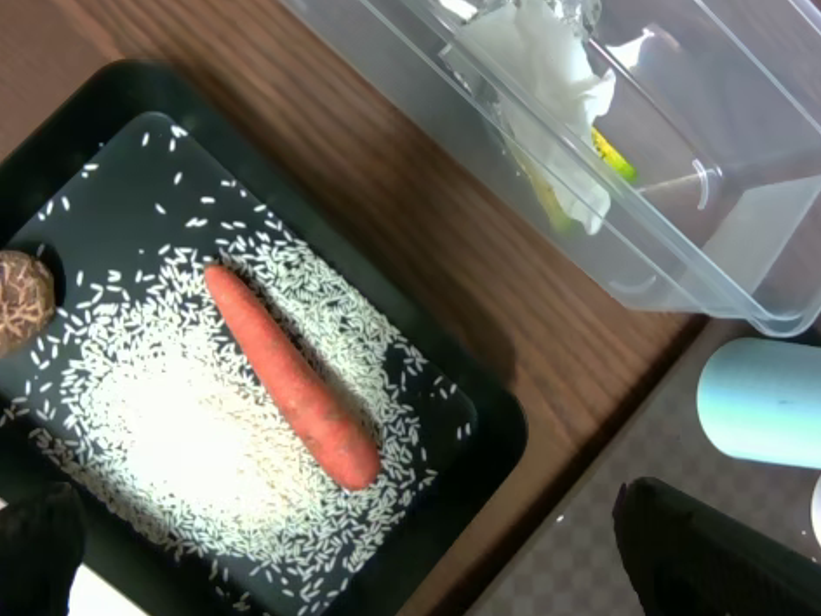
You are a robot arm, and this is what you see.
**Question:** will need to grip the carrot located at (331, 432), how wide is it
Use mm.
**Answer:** 23 millimeters

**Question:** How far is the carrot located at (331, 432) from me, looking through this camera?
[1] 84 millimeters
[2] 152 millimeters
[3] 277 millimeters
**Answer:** [3]

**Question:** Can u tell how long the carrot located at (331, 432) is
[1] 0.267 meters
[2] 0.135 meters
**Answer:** [2]

